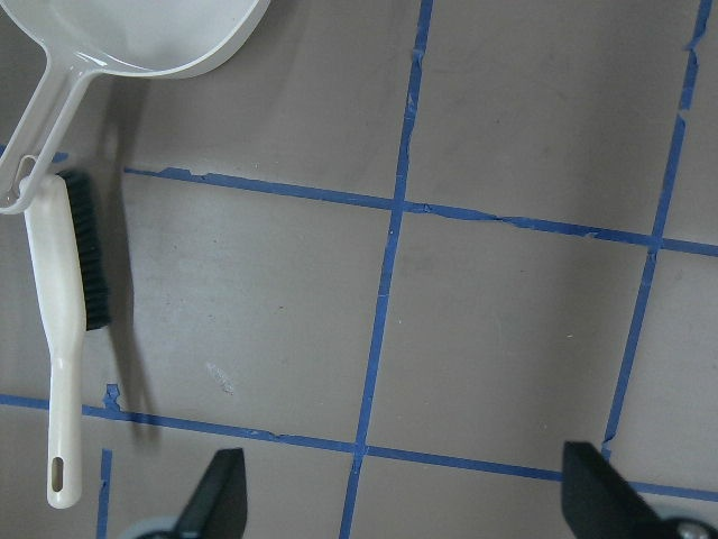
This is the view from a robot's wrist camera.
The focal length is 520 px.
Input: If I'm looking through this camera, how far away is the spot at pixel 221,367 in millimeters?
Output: About 497 millimeters.
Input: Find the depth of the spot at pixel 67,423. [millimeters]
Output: About 430 millimeters.
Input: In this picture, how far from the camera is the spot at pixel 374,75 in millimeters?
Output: About 454 millimeters.
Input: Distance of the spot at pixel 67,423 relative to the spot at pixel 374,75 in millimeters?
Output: About 390 millimeters.
